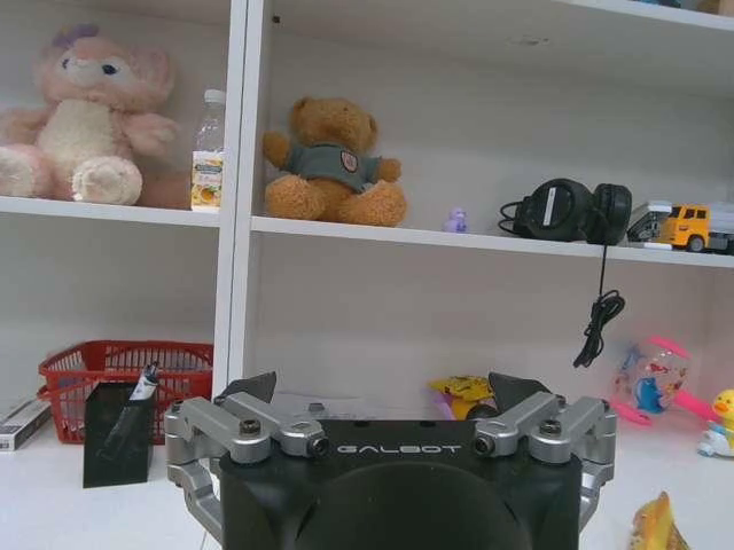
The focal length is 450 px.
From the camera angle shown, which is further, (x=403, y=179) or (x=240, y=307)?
(x=403, y=179)

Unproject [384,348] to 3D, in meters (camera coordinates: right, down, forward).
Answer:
(0.046, 0.136, 0.866)

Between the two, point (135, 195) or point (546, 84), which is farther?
point (546, 84)

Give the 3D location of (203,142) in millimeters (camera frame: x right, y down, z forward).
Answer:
(-227, -196, 644)

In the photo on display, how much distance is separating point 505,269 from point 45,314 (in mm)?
841

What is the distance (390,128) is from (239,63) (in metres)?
0.340

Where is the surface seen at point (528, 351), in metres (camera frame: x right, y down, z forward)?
(0.340, 0.148, 0.910)

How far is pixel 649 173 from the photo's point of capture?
913 millimetres

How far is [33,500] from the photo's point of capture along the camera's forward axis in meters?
0.515

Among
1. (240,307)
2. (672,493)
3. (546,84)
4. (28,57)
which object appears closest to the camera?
(240,307)

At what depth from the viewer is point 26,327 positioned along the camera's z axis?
768 mm

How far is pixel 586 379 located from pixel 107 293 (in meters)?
0.951

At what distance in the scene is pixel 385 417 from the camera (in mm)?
827

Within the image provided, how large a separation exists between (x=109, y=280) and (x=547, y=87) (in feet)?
2.904

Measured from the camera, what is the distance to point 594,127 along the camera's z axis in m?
0.883

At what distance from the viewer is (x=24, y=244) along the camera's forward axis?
0.753 meters

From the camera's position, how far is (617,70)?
80.8 cm

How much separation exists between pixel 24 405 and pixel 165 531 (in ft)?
1.330

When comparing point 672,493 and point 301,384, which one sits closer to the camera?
point 672,493

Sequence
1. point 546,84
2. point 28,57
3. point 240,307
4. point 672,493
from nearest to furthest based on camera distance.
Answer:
1. point 240,307
2. point 672,493
3. point 28,57
4. point 546,84

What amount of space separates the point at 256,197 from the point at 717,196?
95.8 centimetres

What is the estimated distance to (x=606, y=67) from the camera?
0.801 metres

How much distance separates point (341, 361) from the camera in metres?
0.857
